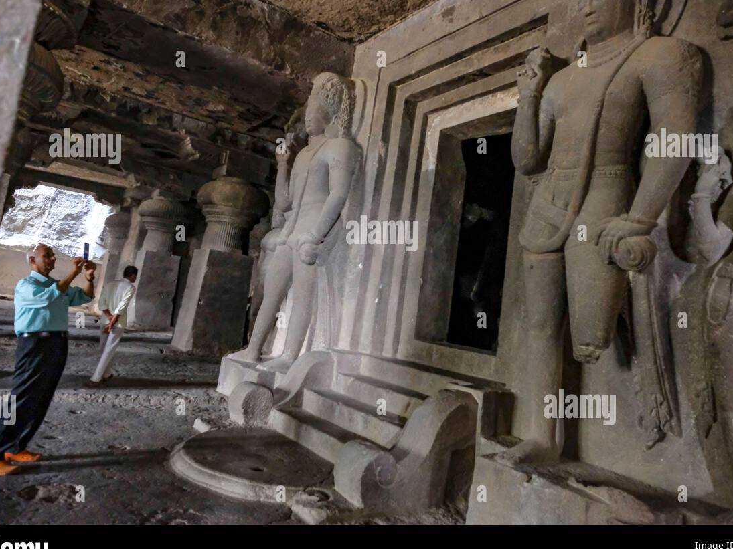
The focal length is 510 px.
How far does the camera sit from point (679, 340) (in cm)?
212

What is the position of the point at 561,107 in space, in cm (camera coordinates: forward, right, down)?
(246, 95, -81)

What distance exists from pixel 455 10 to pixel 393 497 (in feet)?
11.0

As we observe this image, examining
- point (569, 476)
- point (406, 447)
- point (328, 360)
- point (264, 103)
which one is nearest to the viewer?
point (569, 476)

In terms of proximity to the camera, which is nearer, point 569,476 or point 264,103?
point 569,476

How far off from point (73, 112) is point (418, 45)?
5.20 m

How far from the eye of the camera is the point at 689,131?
202 centimetres

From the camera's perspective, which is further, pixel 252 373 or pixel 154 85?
pixel 154 85

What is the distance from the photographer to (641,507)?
1790mm

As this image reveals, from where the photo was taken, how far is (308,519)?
2.29m

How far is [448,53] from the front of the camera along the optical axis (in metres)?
3.74

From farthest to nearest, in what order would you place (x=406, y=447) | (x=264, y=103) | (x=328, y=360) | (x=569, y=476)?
(x=264, y=103) > (x=328, y=360) > (x=406, y=447) > (x=569, y=476)

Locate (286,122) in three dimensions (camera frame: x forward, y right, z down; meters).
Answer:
(6.30, -0.98, -1.86)

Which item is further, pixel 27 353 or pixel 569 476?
pixel 27 353

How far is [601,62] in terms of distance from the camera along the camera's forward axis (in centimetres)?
237

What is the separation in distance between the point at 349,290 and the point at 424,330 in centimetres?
71

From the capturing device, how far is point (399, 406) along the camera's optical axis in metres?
3.11

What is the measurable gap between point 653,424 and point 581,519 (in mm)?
534

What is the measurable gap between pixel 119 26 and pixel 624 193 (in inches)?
165

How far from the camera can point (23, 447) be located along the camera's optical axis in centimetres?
269

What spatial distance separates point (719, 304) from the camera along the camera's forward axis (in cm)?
190

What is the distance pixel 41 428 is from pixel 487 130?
3.67m

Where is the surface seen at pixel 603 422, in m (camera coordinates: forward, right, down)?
(2.34, 1.09, 0.68)
